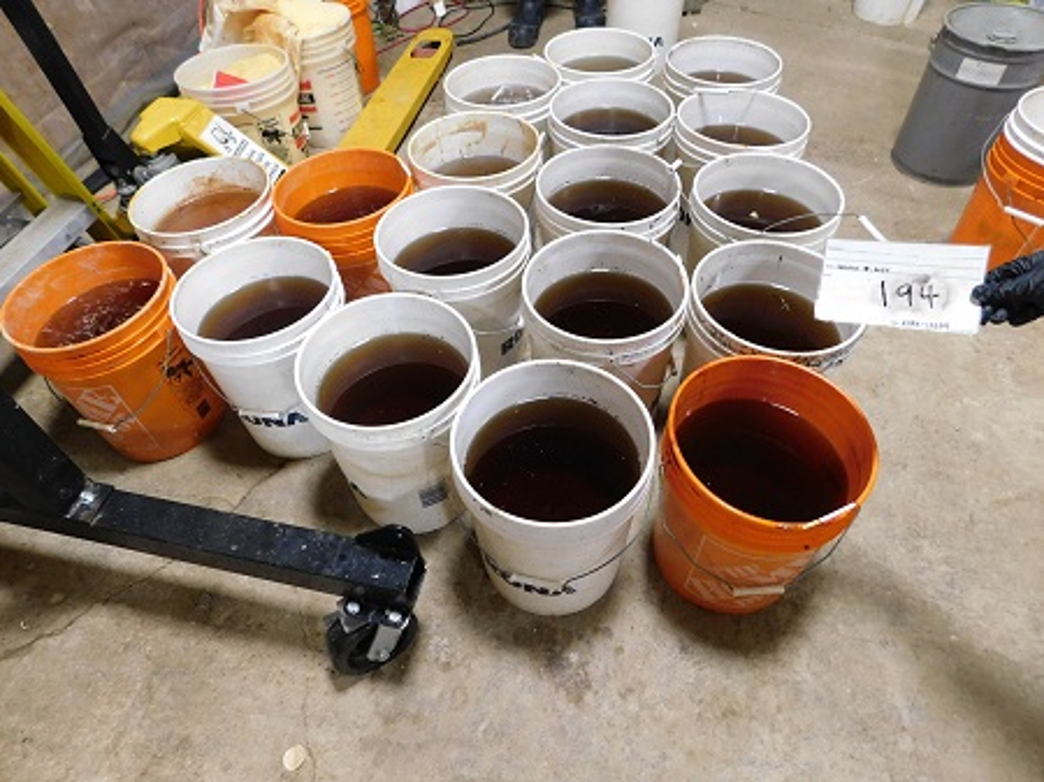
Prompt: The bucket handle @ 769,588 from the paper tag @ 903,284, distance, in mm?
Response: Roughly 469 mm.

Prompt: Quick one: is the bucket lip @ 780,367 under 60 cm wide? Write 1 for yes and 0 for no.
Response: 1

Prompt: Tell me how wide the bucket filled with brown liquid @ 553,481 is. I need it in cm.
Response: It measures about 28.7 cm.

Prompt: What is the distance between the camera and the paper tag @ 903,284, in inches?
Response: Somewhere near 36.0 in.

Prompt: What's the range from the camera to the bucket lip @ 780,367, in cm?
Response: Depth: 112.9 cm.

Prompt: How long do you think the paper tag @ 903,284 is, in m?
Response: Approximately 0.184 m.

